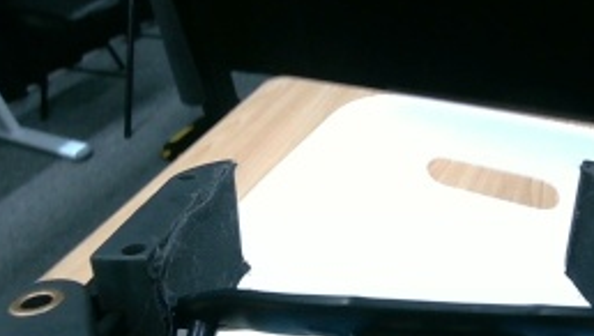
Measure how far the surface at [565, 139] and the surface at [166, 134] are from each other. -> About 174 centimetres apart.
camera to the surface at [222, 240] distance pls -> About 10 centimetres from the camera.
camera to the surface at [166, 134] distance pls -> Approximately 188 centimetres.
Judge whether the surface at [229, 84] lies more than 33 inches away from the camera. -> yes
